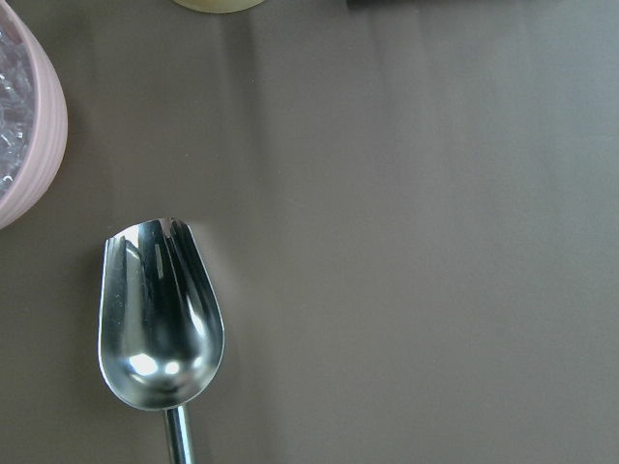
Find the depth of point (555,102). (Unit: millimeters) Its depth is about 384 mm.
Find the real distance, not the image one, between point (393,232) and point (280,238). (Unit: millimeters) They're about 97 mm apart.
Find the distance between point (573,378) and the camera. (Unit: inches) The depth is 15.0 in.
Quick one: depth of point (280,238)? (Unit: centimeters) It's 38.4 cm away.
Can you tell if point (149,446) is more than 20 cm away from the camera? Yes.
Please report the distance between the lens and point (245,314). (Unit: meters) Its depth is about 0.384 m.
